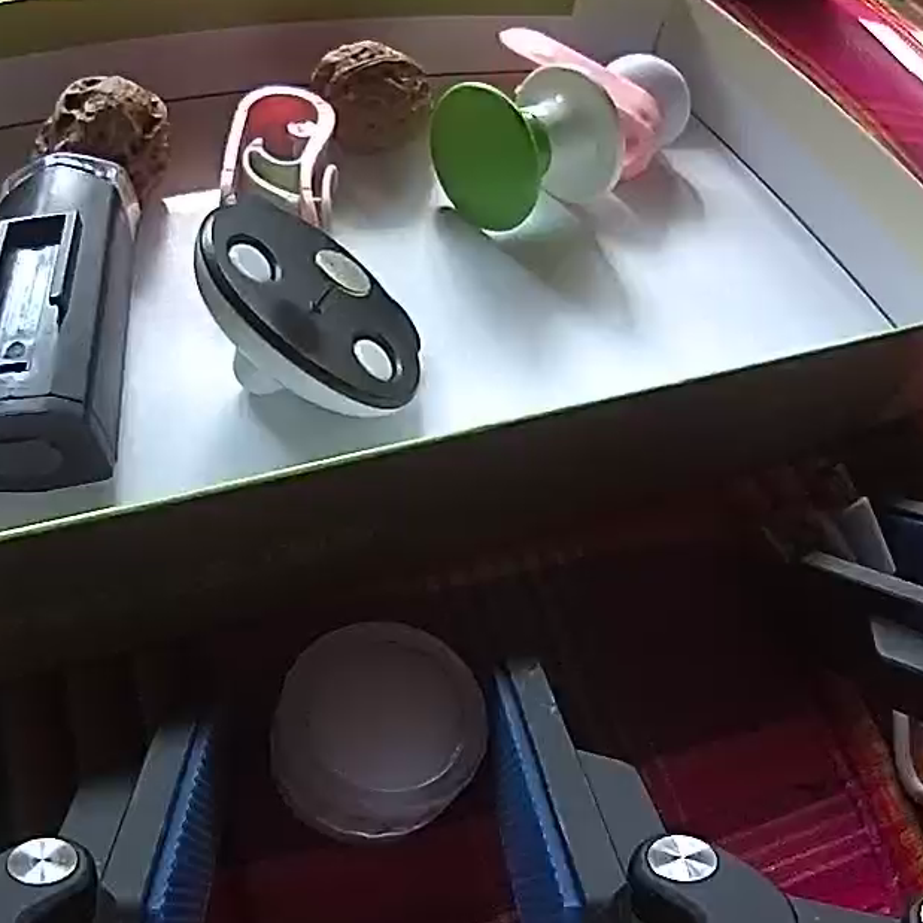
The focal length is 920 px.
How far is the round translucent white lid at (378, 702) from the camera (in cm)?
12.2
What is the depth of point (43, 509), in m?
0.141
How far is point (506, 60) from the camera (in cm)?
24.5
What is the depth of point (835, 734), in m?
0.136
